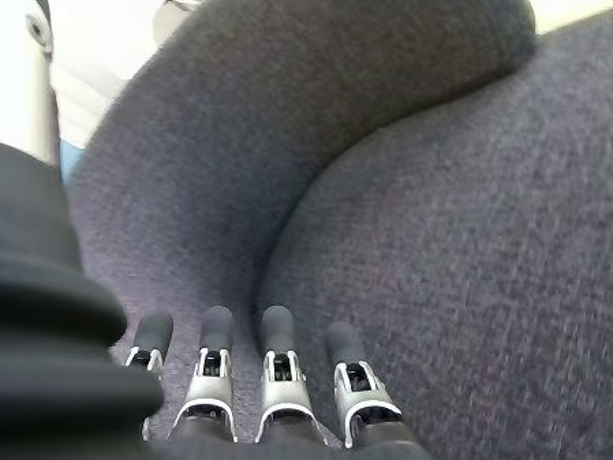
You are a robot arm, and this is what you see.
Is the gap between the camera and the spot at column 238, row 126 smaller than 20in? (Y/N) N
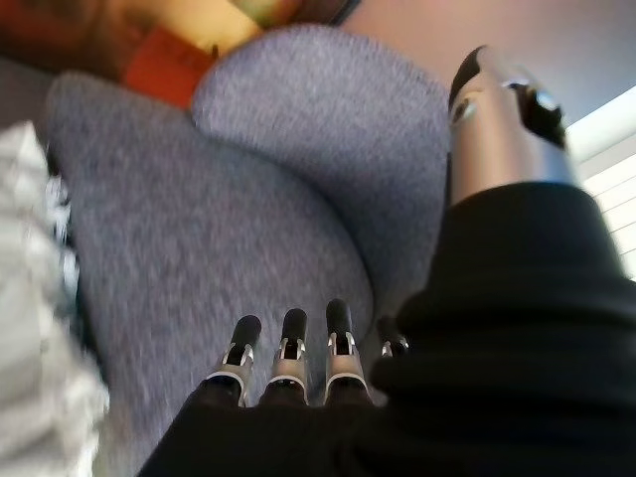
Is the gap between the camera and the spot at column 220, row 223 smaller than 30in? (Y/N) Y
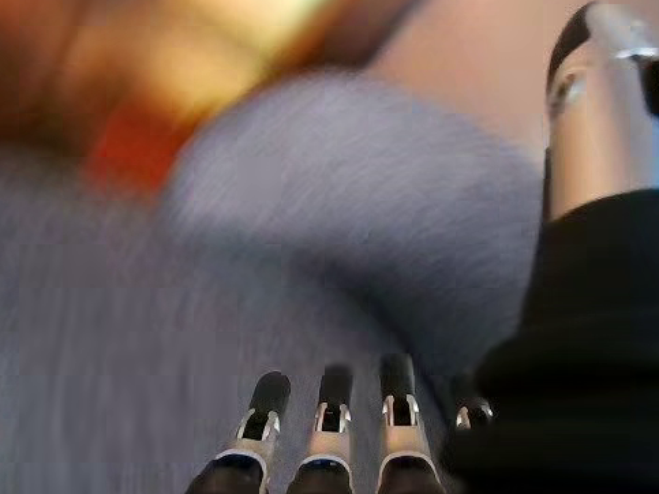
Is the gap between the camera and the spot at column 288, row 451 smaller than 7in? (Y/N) N
